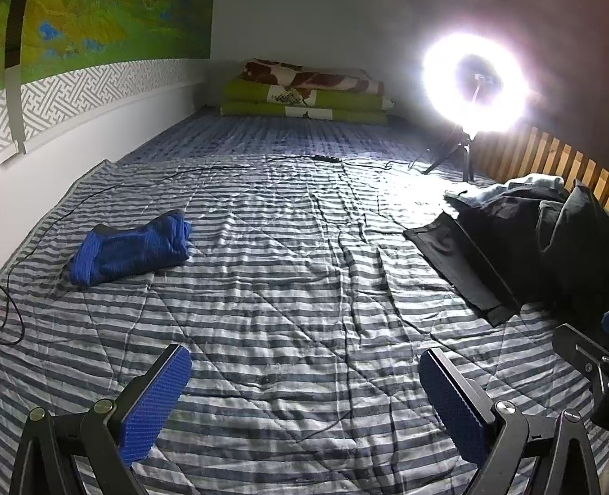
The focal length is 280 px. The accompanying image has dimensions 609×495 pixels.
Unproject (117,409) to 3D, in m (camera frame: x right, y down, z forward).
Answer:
(-0.056, 0.047, 0.058)

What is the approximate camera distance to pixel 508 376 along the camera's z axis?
0.880ft

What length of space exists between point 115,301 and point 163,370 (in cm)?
34.3

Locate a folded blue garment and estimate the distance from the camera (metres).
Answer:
[131,252], 0.392 metres

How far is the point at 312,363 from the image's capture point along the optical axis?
0.29 meters

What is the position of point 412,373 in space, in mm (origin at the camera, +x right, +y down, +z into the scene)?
(127, 145, 283)

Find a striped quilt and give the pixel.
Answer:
(282, 274)

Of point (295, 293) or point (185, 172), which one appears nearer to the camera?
point (295, 293)

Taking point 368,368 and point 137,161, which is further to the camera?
point 137,161

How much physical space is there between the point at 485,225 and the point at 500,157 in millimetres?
722

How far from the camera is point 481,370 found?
0.28 m

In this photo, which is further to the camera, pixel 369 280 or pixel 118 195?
pixel 118 195

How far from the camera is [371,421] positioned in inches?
9.36

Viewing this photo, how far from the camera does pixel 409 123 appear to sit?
1.44 meters

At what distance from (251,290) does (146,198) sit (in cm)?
40.3

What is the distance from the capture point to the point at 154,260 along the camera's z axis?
38.8 centimetres

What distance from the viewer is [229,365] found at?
11.24 inches

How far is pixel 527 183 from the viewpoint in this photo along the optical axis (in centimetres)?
50.0

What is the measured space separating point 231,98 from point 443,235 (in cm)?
130.5
